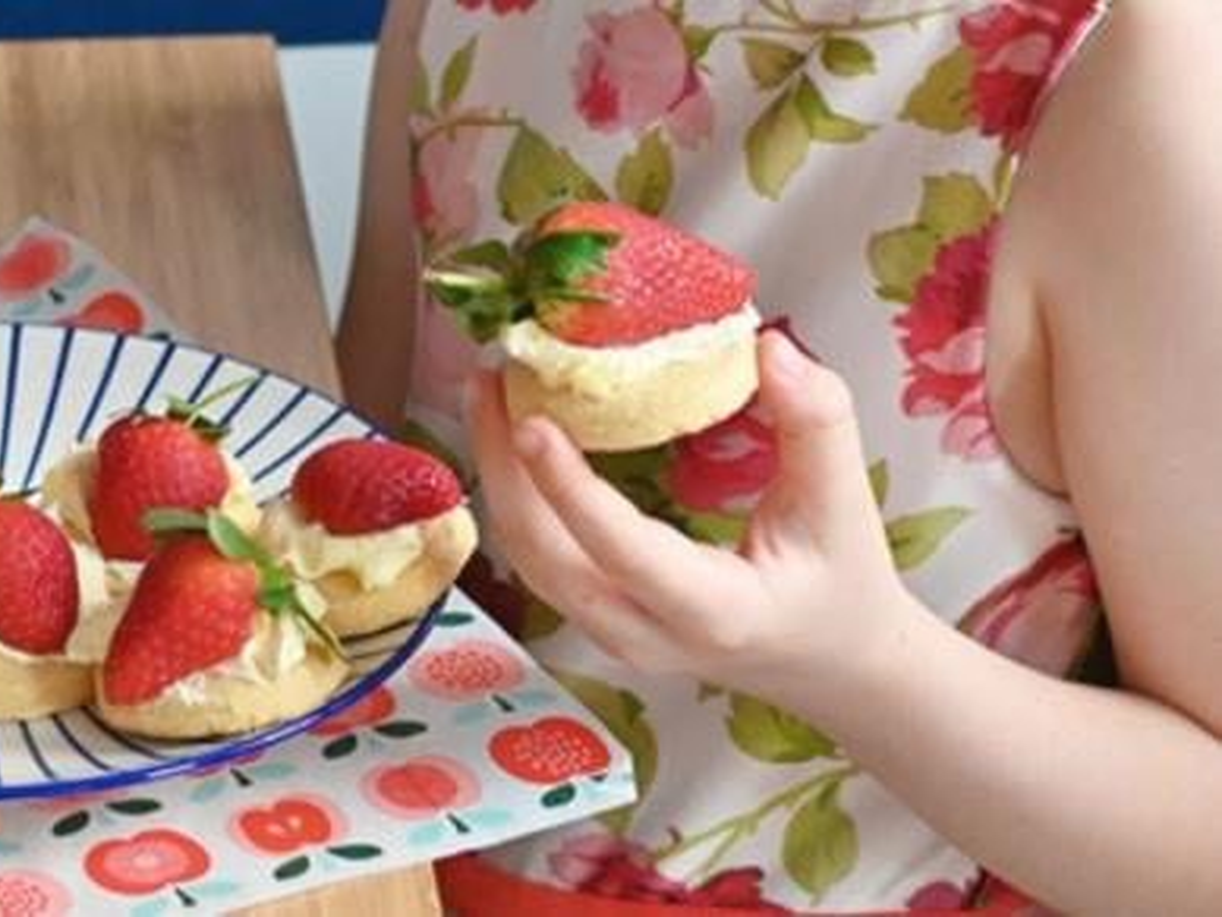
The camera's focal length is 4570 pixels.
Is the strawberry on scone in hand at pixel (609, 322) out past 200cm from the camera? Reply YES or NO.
NO

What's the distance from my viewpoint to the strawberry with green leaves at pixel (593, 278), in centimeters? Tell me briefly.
The strawberry with green leaves at pixel (593, 278) sits about 95.9cm away.

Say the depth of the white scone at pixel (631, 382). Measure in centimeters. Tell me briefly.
I'd say 97.1cm.

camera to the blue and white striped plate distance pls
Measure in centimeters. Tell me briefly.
Approximately 115.0cm.

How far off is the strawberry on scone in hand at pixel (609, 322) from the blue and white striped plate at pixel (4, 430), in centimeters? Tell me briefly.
approx 23.0cm

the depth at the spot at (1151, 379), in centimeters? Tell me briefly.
It's about 105.0cm away.

